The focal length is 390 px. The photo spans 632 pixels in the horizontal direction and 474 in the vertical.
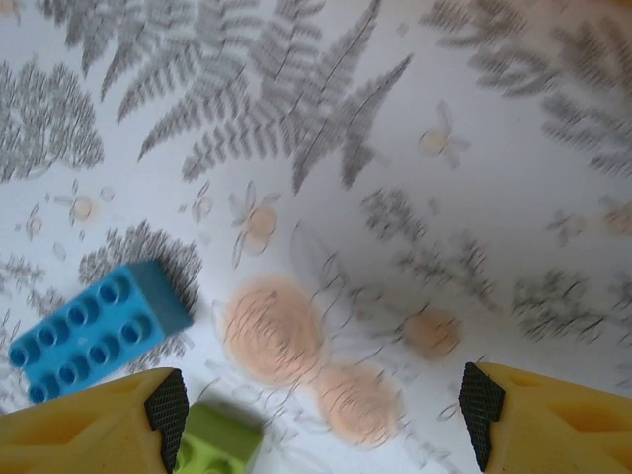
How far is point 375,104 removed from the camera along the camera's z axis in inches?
5.32

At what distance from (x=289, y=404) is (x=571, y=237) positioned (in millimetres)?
115

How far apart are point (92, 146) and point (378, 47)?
12.3cm

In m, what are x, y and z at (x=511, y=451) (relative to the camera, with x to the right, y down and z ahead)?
(0.036, 0.040, 0.072)

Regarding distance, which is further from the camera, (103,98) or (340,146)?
(103,98)

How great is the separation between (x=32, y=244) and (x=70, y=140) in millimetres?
50

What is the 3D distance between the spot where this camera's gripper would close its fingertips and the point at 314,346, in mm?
50

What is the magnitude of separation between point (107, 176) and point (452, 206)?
0.452ft

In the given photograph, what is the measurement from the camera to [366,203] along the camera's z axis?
0.14 meters

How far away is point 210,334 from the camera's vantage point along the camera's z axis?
0.500 ft

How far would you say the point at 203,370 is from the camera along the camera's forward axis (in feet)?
0.50

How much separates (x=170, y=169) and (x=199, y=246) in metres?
0.03

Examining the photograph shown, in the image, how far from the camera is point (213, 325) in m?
0.15

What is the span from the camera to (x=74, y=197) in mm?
164

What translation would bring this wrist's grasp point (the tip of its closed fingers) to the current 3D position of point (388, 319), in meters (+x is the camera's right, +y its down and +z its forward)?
(0.024, -0.006, 0.044)

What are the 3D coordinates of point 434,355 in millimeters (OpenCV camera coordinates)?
(40, 41, 134)

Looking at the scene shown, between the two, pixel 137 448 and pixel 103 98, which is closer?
pixel 137 448

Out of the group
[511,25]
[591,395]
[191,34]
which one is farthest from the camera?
[191,34]

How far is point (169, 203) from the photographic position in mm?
154

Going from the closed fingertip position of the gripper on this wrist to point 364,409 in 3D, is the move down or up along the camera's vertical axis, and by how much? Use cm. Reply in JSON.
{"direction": "down", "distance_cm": 2.7}

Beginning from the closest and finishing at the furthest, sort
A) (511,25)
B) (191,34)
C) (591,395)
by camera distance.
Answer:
(591,395)
(511,25)
(191,34)

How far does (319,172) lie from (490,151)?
0.06 metres

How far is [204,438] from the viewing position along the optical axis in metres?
0.14

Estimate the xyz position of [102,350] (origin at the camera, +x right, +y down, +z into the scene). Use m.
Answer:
(-0.080, 0.042, 0.142)

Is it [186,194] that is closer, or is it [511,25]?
[511,25]

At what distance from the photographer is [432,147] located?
5.18 inches

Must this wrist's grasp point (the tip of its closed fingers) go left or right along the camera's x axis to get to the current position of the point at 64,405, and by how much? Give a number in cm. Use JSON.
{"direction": "left", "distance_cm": 4.9}
